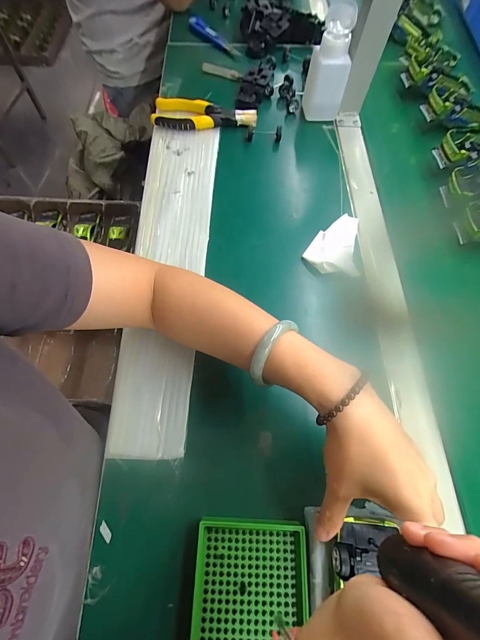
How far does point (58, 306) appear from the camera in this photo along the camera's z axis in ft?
0.73

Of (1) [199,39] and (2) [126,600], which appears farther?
(1) [199,39]

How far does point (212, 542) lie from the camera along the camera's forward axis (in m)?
0.25

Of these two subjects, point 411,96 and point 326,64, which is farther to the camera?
point 411,96

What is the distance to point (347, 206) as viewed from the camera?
43.5 cm

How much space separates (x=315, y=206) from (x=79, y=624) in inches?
20.54

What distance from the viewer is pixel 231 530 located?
0.26m

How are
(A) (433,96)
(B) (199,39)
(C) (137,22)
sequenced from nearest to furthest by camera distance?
(A) (433,96)
(B) (199,39)
(C) (137,22)

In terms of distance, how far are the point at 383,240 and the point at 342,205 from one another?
7.9 centimetres

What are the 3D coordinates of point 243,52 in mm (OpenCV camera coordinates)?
(7, -518, 609)

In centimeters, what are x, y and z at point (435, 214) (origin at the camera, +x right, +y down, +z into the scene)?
(33.0, -17.6, 52.0)

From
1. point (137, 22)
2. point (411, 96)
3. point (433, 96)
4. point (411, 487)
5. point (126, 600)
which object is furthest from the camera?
point (137, 22)

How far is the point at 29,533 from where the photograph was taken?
0.16m

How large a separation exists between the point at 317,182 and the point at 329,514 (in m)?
0.43

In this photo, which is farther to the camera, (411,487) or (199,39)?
(199,39)

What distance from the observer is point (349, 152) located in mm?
493

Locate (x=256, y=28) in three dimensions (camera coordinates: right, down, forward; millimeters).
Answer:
(32, -562, 609)

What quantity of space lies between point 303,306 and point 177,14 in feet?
2.40

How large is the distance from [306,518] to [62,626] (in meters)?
0.20

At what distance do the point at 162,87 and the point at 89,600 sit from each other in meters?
0.72

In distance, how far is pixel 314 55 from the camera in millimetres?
482

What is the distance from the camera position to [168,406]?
30.6 cm

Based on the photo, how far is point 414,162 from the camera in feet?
1.87
